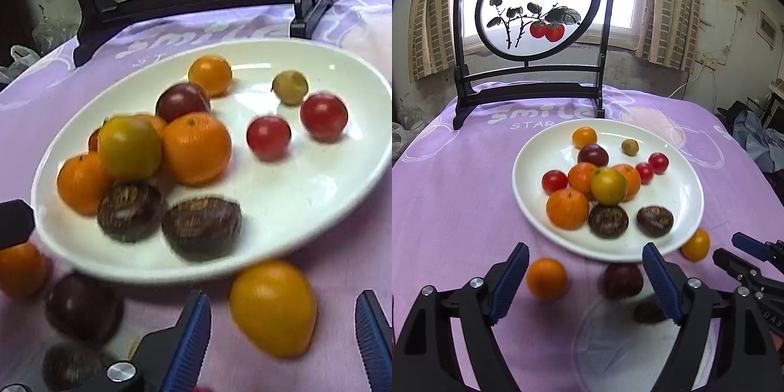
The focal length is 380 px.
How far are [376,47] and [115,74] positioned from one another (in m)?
0.294

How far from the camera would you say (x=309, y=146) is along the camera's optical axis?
24.2 centimetres

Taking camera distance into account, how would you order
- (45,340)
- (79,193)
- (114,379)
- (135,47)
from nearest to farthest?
(114,379), (45,340), (79,193), (135,47)

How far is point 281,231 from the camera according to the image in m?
0.197

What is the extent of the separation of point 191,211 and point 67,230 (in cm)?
9.5

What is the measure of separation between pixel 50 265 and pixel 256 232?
14.3 cm

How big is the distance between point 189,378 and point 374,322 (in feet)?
0.171

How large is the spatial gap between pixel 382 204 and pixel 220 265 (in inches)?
4.13

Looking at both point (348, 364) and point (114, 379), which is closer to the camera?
point (114, 379)

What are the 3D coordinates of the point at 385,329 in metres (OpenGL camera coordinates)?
(0.048, -0.035, -0.085)

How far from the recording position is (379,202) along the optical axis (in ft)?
0.648

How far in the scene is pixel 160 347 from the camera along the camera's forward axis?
9.2 cm

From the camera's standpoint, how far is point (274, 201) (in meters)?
0.217

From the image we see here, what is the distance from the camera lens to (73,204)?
0.804 feet

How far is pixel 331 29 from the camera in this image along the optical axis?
378 millimetres

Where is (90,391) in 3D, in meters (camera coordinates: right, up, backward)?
(-0.025, -0.041, -0.073)

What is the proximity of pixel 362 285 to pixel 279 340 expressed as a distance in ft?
0.178

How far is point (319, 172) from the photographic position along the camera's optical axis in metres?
0.221

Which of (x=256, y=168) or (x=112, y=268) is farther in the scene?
(x=256, y=168)

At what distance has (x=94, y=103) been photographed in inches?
12.97

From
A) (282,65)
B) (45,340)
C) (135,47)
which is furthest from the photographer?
(135,47)

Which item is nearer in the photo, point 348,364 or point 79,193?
point 348,364

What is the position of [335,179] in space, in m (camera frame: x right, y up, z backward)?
(0.080, 0.010, -0.210)
